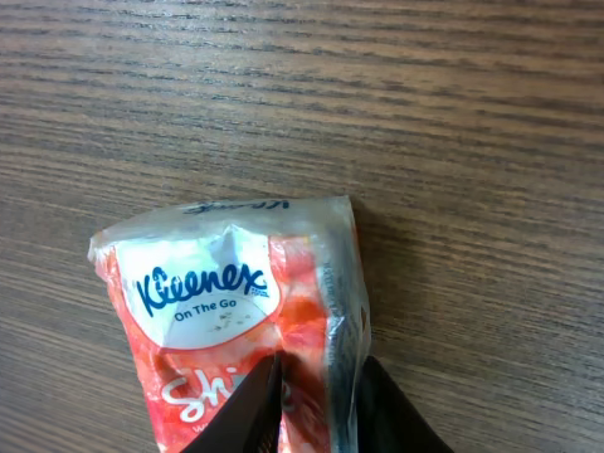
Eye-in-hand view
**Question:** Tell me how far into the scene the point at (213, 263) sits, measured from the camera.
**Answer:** That's 82 mm.

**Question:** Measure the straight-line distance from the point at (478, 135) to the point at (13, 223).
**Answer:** About 140 mm, straight-line.

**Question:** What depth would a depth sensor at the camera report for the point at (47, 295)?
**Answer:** I'd estimate 140 mm.

